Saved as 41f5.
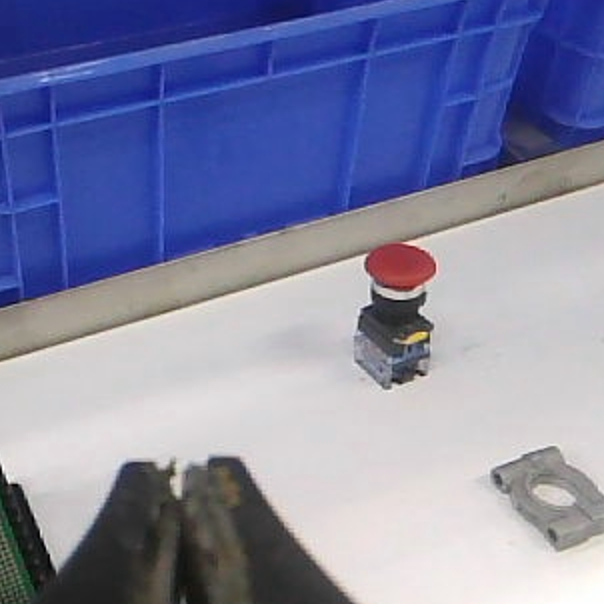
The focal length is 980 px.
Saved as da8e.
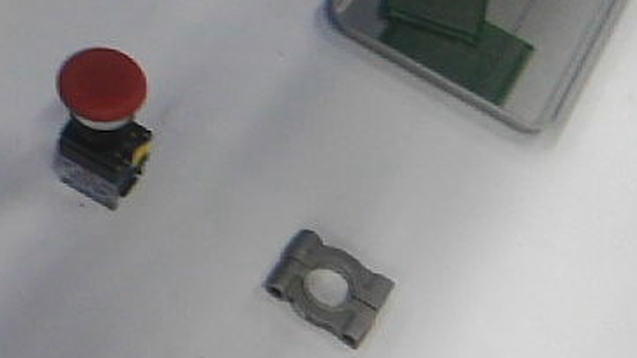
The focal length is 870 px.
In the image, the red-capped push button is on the left.
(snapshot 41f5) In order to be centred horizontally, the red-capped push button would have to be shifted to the left.
